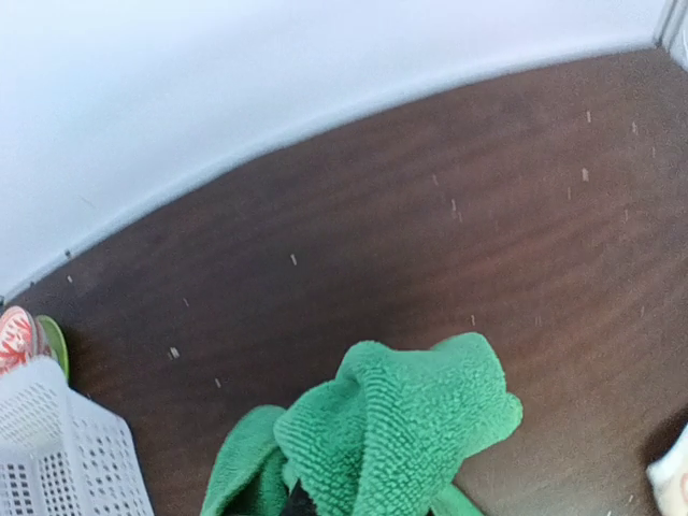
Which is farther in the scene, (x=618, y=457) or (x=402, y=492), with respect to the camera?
(x=618, y=457)

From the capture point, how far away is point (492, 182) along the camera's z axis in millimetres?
301

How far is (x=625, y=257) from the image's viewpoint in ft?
0.821

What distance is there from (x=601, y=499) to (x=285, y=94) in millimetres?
457

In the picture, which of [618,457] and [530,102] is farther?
[530,102]

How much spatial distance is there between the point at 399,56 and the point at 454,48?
0.067 metres

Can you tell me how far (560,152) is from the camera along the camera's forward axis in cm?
30.0

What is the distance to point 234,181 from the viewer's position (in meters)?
0.359

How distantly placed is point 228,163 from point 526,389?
360 mm

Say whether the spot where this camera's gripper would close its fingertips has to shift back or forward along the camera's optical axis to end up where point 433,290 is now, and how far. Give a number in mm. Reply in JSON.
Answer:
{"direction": "forward", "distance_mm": 180}

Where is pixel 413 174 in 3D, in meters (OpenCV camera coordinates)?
(0.055, -0.086, 0.319)

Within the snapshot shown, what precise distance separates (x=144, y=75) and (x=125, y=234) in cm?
18.8

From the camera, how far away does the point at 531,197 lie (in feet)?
0.946

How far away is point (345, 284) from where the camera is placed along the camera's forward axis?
11.38 inches

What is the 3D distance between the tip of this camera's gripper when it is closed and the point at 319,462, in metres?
0.020

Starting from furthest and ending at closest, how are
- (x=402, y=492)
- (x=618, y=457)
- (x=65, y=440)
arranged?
(x=618, y=457), (x=65, y=440), (x=402, y=492)

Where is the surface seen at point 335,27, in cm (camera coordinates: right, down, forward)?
(-1.6, -22.7, 28.8)

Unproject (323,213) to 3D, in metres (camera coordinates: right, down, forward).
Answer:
(-0.027, -0.049, 0.320)

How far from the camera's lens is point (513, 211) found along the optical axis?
11.28 inches

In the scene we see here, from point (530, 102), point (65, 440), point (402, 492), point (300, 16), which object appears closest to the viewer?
point (402, 492)

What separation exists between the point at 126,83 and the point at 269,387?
0.989 ft

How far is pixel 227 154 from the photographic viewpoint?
37.7 centimetres

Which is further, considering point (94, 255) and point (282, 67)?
point (94, 255)

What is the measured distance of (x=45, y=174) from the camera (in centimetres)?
29.4

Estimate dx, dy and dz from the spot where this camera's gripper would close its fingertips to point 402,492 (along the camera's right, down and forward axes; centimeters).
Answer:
(0.9, -0.6, -2.7)

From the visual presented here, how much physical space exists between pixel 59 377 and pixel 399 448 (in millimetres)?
244

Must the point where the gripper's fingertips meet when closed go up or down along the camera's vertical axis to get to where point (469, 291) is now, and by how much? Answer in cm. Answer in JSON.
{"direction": "up", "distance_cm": 3.5}
